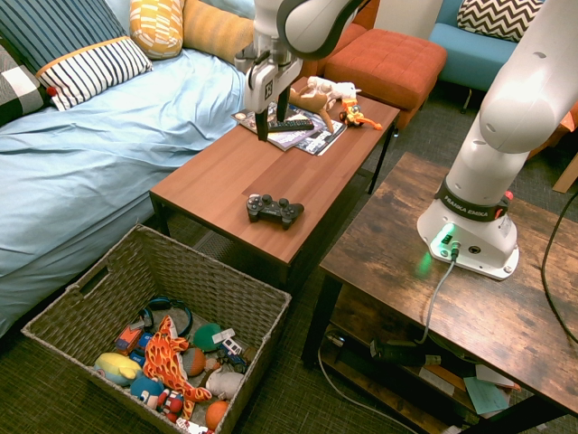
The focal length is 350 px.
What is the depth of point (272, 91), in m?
0.690
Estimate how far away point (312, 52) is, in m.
0.533
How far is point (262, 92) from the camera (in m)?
0.650
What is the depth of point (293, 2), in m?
0.500
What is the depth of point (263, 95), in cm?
65.8
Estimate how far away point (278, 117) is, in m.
0.834
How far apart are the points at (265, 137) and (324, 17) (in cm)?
31.5
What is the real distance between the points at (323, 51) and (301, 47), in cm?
3.5
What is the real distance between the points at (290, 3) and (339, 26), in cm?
7.6
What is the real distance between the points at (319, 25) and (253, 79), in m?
0.168
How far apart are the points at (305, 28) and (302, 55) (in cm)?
4.3
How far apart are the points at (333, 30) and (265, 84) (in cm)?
18.0
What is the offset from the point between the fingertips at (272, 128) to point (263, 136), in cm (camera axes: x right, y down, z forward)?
-1.8, 2.7, -3.7
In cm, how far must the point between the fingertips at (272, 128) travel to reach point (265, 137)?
4.9
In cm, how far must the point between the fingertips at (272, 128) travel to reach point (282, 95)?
7.6
